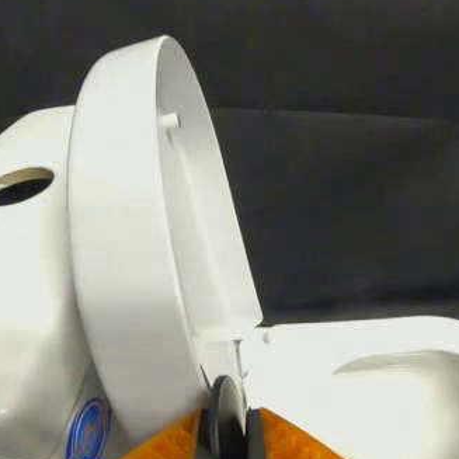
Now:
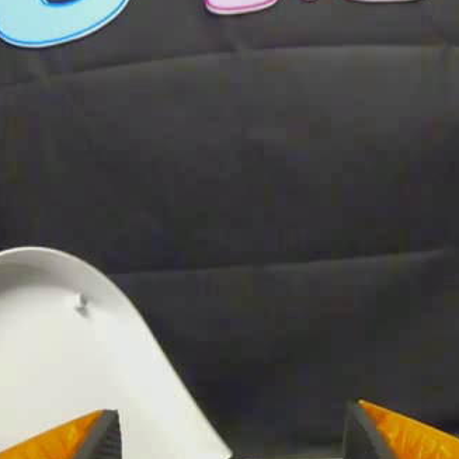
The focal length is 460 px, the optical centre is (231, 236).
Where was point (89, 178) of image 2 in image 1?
[92, 9]
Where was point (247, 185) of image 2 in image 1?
[272, 34]
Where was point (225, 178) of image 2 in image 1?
[250, 24]
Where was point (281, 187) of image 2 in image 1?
[305, 41]
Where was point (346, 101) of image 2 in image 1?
out of view
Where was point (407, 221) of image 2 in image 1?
[412, 93]
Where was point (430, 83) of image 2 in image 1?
out of view
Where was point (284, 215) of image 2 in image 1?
[302, 69]
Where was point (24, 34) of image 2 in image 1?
out of view
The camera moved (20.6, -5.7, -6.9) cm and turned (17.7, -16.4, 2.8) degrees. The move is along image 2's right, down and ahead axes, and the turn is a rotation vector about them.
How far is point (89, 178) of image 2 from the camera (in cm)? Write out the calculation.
Same point in image 1: (92, 9)
Lens distortion: too large to triangulate
Depth by eye ≈ 73.4 cm
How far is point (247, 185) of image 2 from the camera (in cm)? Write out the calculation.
Same point in image 1: (272, 34)
Lens distortion: too large to triangulate
Depth by eye ≈ 71.7 cm
